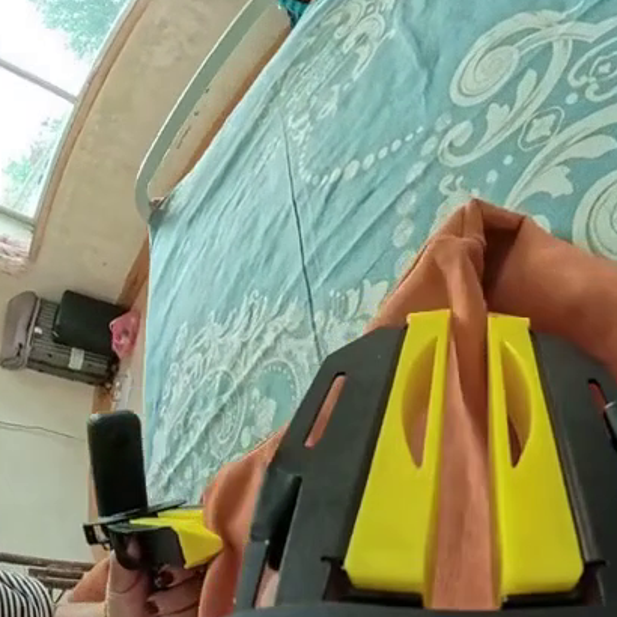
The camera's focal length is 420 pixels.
(1) Estimate how far from the lens the spot at pixel x=595, y=54 is. (in inches)
Solution: 8
(2) Estimate how far from the lens the spot at pixel x=494, y=75 is. (in inches)
Solution: 11
(3) Estimate how far from the lens the spot at pixel x=382, y=250 is. (in inches)
Solution: 13
(4) Estimate how far from the lens the spot at pixel x=292, y=249 is. (in inches)
Solution: 18
(5) Estimate how far from the lens the spot at pixel x=178, y=238 is. (in inches)
Solution: 35
(6) Estimate how far from the lens the spot at pixel x=97, y=215 is. (in inches)
Solution: 154
(7) Estimate the distance between the camera and the spot at pixel x=395, y=6. (in inches)
Solution: 19
(8) How far do you reckon the spot at pixel x=494, y=75 is from the spot at pixel x=395, y=6, in inches?
Solution: 11
